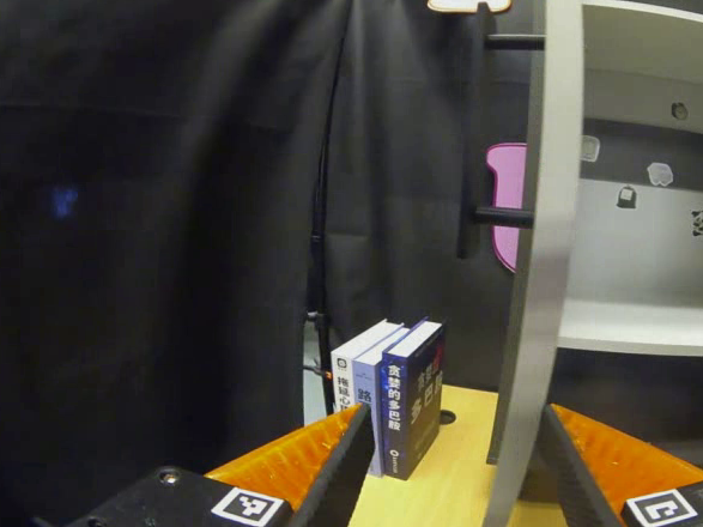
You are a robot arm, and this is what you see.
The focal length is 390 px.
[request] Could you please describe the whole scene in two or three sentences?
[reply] A gripper with orange fingers is near a light grey door edge with a dark handle, beside a pale cabinet interior on the right. Three books with Chinese writing on their spines stand together on a yellow wood-toned surface. Black curtain-like fabric covers most of the background, with a pink shape visible behind the handle.
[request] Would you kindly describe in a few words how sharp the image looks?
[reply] Slightly soft and grainy
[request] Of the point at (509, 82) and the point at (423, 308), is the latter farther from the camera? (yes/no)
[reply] yes
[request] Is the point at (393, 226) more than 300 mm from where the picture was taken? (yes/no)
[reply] yes
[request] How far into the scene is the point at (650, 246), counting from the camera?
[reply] roughly 496 mm
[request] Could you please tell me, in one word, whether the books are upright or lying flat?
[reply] Upright
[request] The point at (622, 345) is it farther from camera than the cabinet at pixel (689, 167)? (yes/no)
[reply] no
